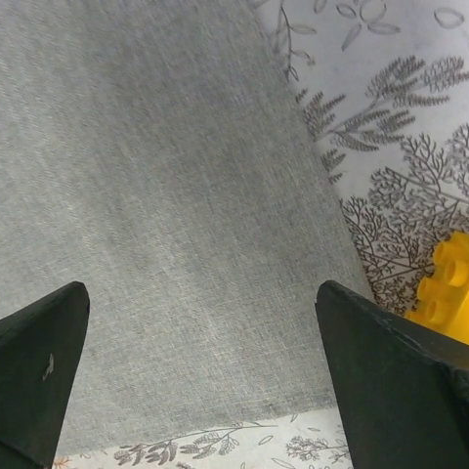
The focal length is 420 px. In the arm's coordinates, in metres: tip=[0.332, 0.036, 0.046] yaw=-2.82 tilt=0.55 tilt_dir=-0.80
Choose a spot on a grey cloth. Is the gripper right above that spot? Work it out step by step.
Grey cloth: pixel (40, 144)
Where the gripper would land: (228, 243)
Gap right in the picture ≈ -0.089 m
Gap up in the picture ≈ 0.041 m
Picture right, in the arm's axes = (cos(yaw), sin(yaw)) = (cos(-2.82), sin(-2.82)) = (-0.949, -0.316)
Picture up, in the arm's axes = (-sin(yaw), cos(yaw)) = (0.316, -0.949)
Move = gap right × picture right + gap up × picture up = -0.089 × (-0.949, -0.316) + 0.041 × (0.316, -0.949) = (0.097, -0.011) m
Target = tip + move = (0.332, 0.036) + (0.097, -0.011) = (0.429, 0.025) m
Distance to move = √(0.097² + (-0.011)²) = 0.098 m
Lined up (within 0.02 m)? 0.098 ≥ 0.02, so no
